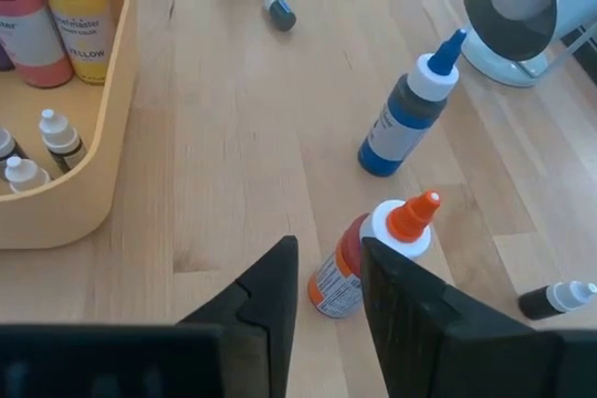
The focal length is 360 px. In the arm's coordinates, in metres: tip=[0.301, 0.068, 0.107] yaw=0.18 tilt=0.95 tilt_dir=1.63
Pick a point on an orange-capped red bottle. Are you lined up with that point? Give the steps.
Orange-capped red bottle: at (342, 268)
Going straight down, the gripper lands at: (283, 340)
Gap right in the image ≈ 0.019 m
Gap up in the image ≈ 0.022 m
Image right, in the arm's axes = (cos(yaw), sin(yaw)) = (cos(0.18), sin(0.18)) = (0.984, 0.179)
Image up, in the arm's axes = (-sin(yaw), cos(yaw)) = (-0.179, 0.984)
Move = gap right × image right + gap up × image up = 0.019 × (0.984, 0.179) + 0.022 × (-0.179, 0.984) = (0.015, 0.025) m
New position = tip + move = (0.301, 0.068) + (0.015, 0.025) = (0.316, 0.093) m
Length of the move = √(0.015² + 0.025²) = 0.029 m
Lined up (within 0.02 m)? 0.029 ≥ 0.02, so no
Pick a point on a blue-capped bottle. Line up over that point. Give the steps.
Blue-capped bottle: at (409, 105)
Going straight down, the gripper lands at: (283, 340)
Gap right in the image ≈ 0.065 m
Gap up in the image ≈ 0.125 m
Image right, in the arm's axes = (cos(yaw), sin(yaw)) = (cos(0.18), sin(0.18)) = (0.984, 0.179)
Image up, in the arm's axes = (-sin(yaw), cos(yaw)) = (-0.179, 0.984)
Move = gap right × image right + gap up × image up = 0.065 × (0.984, 0.179) + 0.125 × (-0.179, 0.984) = (0.042, 0.135) m
New position = tip + move = (0.301, 0.068) + (0.042, 0.135) = (0.343, 0.203) m
Length of the move = √(0.042² + 0.135²) = 0.141 m
Already lined up (within 0.02 m)? 0.141 ≥ 0.02, so no
